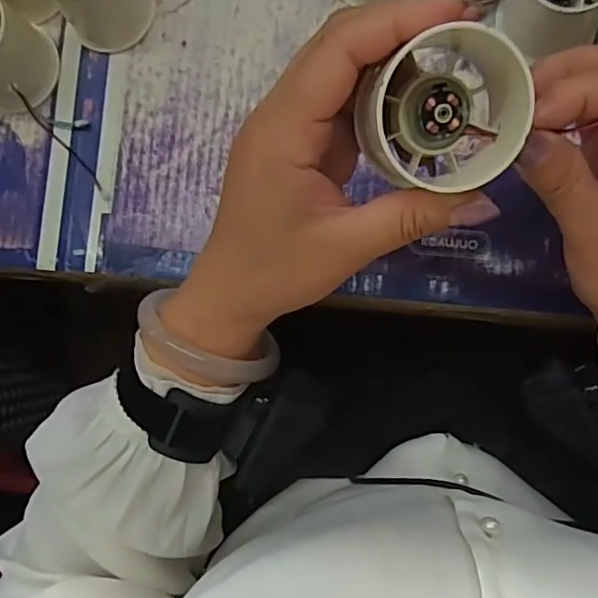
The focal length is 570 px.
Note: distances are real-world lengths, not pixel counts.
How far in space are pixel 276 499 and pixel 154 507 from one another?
11.4 centimetres

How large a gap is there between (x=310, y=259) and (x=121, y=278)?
0.176 metres

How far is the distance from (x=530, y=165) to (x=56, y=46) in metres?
0.307

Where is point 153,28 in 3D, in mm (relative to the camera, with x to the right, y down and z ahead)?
(-90, -166, 376)

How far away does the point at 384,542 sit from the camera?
24.1cm

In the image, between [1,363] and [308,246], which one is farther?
[1,363]

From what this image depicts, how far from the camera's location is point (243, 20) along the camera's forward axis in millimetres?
368

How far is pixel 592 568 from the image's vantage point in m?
0.219

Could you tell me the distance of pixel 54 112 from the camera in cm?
37.6

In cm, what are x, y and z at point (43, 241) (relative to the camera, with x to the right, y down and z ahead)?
(-15.9, -3.4, 36.8)

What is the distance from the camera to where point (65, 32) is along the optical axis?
0.382m

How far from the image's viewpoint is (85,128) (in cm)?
37.4

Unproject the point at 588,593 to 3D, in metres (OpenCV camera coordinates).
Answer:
(0.112, 0.114, 0.210)

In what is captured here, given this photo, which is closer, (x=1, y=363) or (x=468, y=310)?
(x=468, y=310)

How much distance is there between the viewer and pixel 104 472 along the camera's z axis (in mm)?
273

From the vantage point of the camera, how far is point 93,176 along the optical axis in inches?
14.50

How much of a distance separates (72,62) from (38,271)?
133 mm

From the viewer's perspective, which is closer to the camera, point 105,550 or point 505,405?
point 105,550

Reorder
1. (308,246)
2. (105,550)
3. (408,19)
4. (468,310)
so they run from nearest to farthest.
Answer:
(408,19)
(308,246)
(105,550)
(468,310)

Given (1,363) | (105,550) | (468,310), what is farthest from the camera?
(1,363)

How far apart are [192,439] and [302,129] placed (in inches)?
6.09

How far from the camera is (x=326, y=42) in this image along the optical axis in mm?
198

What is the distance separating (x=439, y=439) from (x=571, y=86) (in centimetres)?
21.5
